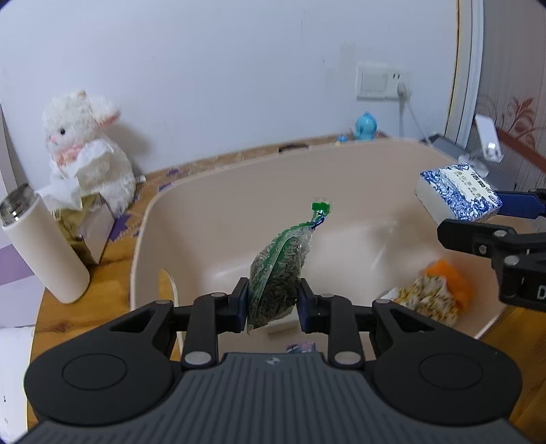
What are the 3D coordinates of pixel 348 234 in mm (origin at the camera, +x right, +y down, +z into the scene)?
(93, 15, 307)

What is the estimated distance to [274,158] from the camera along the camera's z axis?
23.1 centimetres

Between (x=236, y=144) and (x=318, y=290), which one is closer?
(x=318, y=290)

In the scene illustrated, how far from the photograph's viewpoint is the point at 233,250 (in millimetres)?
275

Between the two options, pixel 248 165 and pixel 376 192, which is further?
pixel 376 192

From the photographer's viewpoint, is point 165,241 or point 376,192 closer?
point 165,241

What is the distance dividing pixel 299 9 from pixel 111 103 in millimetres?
384

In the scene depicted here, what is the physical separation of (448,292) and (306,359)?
0.226 metres

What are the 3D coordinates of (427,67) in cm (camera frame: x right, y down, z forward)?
(43.0, -43.2, 51.8)

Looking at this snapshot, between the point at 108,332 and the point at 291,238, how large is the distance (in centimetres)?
9.9

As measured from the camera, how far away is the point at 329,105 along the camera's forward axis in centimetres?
52.3

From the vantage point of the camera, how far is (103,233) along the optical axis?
1.062 ft

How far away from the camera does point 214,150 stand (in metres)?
0.509

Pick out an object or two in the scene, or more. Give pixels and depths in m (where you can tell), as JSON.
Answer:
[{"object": "pack", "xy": [457, 194], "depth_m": 0.129}, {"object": "small printed scrap", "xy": [302, 346]}, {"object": "cream thermos", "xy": [44, 246]}, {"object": "white plush lamb", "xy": [85, 157], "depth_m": 0.299}, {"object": "gold tissue box", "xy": [90, 226], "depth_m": 0.292}, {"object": "beige plastic tub", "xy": [212, 191], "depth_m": 0.225}]

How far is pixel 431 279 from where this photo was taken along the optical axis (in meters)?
0.218

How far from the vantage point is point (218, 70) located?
1.338 feet

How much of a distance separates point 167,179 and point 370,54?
528mm

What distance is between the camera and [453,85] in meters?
0.577
